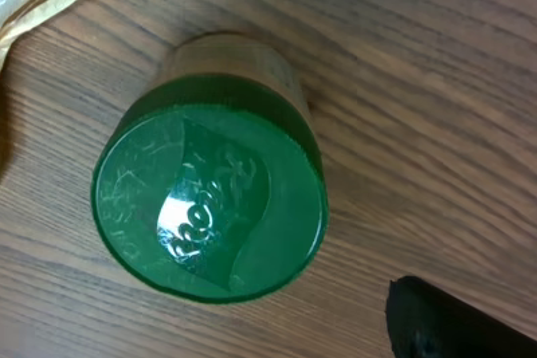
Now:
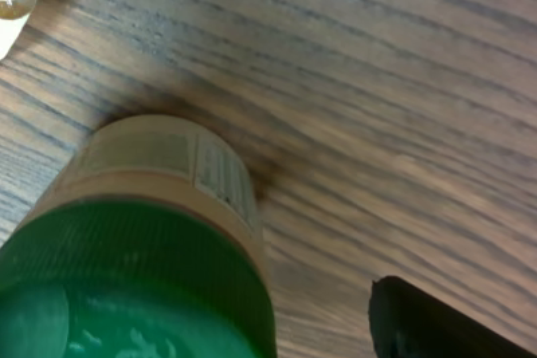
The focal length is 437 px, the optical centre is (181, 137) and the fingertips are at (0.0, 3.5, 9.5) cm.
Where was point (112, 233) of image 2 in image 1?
[214, 88]
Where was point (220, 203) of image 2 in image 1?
[283, 85]
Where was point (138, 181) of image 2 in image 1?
[227, 66]
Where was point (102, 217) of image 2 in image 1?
[207, 81]
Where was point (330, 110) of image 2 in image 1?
[374, 33]
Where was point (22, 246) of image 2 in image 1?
[150, 100]
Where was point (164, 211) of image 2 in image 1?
[247, 81]
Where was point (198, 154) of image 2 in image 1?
[265, 58]
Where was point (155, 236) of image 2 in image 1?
[246, 91]
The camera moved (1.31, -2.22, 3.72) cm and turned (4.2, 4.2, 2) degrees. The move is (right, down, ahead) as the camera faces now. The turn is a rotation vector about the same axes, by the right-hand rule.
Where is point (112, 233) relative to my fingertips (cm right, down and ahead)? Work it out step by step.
Match in image 1: (214, 88)
Lens distortion: small
Corrected for the turn = (214, 88) rotated by (-4.2, -4.2, -2) degrees = (181, 120)
Shift in y = 120 - 233 = -113 px
Pixels from centre = 120 - 137 = -17 px
Depth = (focal length * move down - pixels from centre * move ahead) / shift = (437 * (-2.22) - (-17) * 3.72) / (-113) = (-970.14 - (-63.24)) / (-113) = -906.9 / (-113) = 8.0 cm
Right of the camera = (x - centre x) * depth / focal length = (112 - 181) * 8.0 / 437 = -1.3 cm
Down from the camera = (y - centre y) * depth / focal length = (233 - 137) * 8.0 / 437 = 1.8 cm
From the fingertips = (right, down, depth) - fingertips = (-1.3, 1.8, 8.0) - (0.0, 3.5, 9.5) = (-1.3, -1.7, -1.5) cm
Between the fingers? no
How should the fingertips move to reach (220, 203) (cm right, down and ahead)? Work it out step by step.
Match in image 1: (283, 85)
Lens distortion: small
Corrected for the turn = (283, 85) rotated by (-4.2, -4.2, -2) degrees = (248, 115)
Shift in y = 115 - 203 = -88 px
Pixels from centre = 115 - 137 = -22 px
Depth = (focal length * move down - pixels from centre * move ahead) / shift = (437 * (-2.22) - (-22) * 3.72) / (-88) = (-970.14 - (-81.84)) / (-88) = -888.3 / (-88) = 10.1 cm
Right of the camera = (x - centre x) * depth / focal length = (220 - 181) * 10.1 / 437 = 0.9 cm
Down from the camera = (y - centre y) * depth / focal length = (203 - 137) * 10.1 / 437 = 1.5 cm
From the fingertips = (right, down, depth) - fingertips = (0.9, 1.5, 10.1) - (0.0, 3.5, 9.5) = (0.9, -2.0, 0.6) cm
Between the fingers? maybe
